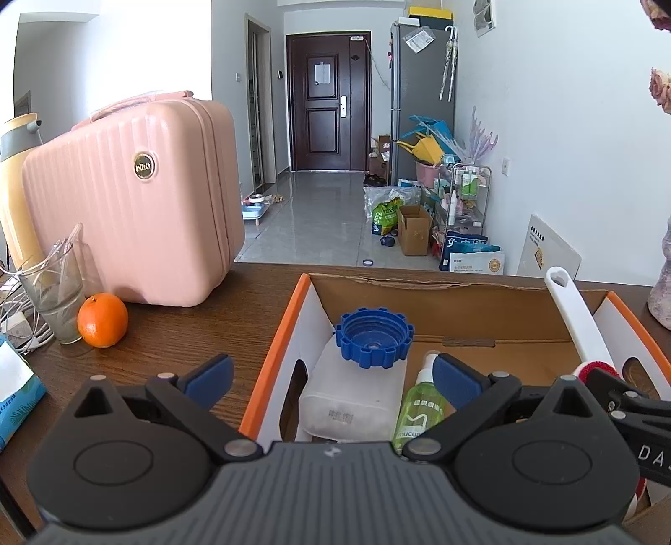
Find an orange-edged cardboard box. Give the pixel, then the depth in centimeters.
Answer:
[275,348], 19.4 centimeters

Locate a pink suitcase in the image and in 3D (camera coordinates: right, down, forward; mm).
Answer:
(134, 197), at (-201, -83, 263)

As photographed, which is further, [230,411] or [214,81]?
[214,81]

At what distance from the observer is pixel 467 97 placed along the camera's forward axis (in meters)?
1.979

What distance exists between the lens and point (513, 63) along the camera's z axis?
1150 mm

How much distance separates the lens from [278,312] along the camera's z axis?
1.138ft

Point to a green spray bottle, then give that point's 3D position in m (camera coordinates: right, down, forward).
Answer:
(420, 413), at (0.058, 0.090, 0.192)

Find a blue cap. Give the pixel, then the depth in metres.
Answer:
(373, 338), 0.214 metres

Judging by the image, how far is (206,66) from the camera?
1.927 meters

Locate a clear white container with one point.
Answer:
(352, 398)

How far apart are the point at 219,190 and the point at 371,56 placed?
440.2 cm

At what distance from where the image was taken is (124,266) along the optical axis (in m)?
0.307

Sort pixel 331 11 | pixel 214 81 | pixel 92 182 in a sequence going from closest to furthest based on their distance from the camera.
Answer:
1. pixel 92 182
2. pixel 214 81
3. pixel 331 11

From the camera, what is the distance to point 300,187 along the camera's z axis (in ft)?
12.157

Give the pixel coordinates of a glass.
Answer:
(55,294)

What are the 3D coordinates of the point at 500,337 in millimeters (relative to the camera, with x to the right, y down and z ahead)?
(173, 60, 289)

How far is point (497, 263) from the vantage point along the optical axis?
1448mm

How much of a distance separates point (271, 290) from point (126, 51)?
309.2 centimetres

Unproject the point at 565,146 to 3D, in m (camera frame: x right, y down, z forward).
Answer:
(0.876, -0.504, 0.867)

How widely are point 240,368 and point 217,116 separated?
0.884 feet

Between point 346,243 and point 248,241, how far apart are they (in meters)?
0.766

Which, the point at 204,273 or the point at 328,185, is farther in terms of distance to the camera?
the point at 328,185

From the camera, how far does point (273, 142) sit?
3.532 metres
